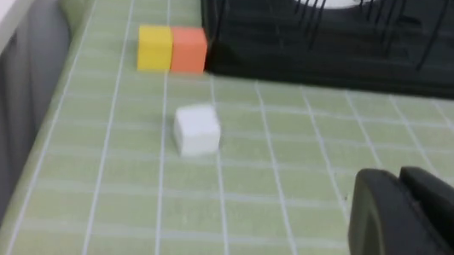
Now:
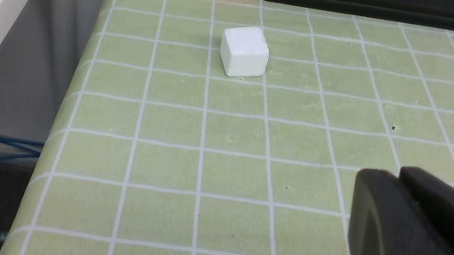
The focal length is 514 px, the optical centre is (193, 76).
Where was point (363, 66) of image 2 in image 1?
[313, 137]
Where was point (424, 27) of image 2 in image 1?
[368, 95]
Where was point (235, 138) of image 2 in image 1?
[192, 220]
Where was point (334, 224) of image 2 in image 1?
out of view
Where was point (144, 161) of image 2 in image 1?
[98, 253]
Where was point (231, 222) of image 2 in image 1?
out of view
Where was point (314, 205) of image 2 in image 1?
out of view
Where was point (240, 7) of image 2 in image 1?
[191, 84]
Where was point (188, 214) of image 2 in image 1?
out of view
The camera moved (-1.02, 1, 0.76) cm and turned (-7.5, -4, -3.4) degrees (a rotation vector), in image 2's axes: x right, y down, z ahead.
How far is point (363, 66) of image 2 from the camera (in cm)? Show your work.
Match in image 1: (313, 137)
Lens distortion: small
Without the rotation = (313, 137) rotated by (7.5, 4, 3.4) degrees = (349, 78)
Shift in x = 349 − 363 = -14 px
Pixels from centre = 349 − 193 = 156 px
Depth = (focal length × move right − pixels from centre × move ahead) ÷ shift = (514 × (-1.02) − 156 × 0.76) ÷ (-14) = (-524.28 − 118.56) ÷ (-14) = -642.84 ÷ (-14) = 45.9 cm
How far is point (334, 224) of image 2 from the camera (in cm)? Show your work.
Match in image 1: out of view, so can't triangulate
Depth ≈ 32.9 cm
